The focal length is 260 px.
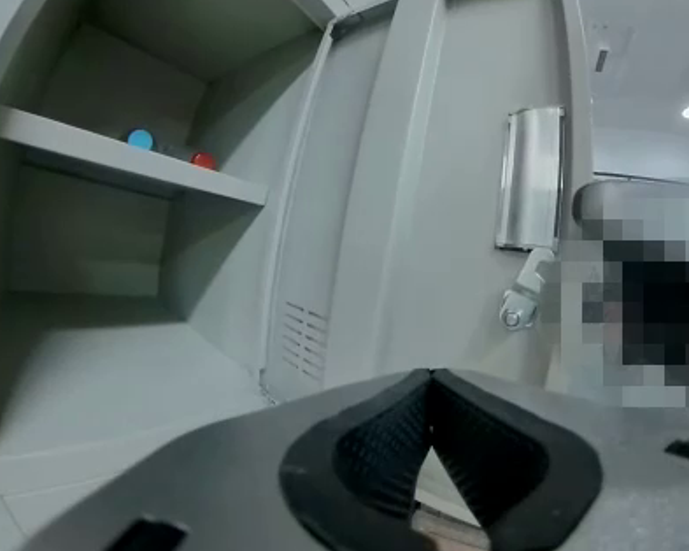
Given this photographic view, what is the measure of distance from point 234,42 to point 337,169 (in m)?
0.325

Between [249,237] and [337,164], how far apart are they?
0.464ft

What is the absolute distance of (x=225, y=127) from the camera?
40.1 cm

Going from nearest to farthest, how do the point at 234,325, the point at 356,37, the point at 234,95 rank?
the point at 356,37
the point at 234,325
the point at 234,95

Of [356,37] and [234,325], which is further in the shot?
[234,325]

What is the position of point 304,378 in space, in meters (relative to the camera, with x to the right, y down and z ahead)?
(-0.044, 0.105, 0.279)

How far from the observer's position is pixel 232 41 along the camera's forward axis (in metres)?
0.332

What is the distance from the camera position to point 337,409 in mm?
79

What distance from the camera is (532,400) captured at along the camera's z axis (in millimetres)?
66

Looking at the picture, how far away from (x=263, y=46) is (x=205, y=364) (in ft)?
1.471

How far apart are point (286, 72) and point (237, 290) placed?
29.1 centimetres

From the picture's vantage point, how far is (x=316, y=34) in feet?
0.911

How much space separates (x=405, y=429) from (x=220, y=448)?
2.43 inches

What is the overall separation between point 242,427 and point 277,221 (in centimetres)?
21.1

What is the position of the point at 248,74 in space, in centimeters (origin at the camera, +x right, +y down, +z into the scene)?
(-18.2, -32.2, 37.9)

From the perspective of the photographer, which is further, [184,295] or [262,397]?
[184,295]

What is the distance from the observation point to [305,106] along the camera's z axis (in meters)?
0.243

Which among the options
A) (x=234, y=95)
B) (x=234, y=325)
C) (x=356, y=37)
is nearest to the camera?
(x=356, y=37)

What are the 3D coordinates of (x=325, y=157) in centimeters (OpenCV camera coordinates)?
(-2.4, -12.0, 26.2)

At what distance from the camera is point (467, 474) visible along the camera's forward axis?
81 mm

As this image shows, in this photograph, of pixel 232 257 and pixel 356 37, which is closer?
pixel 356 37

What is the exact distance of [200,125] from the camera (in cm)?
47.3

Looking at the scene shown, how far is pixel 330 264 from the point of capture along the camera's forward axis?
0.842 ft
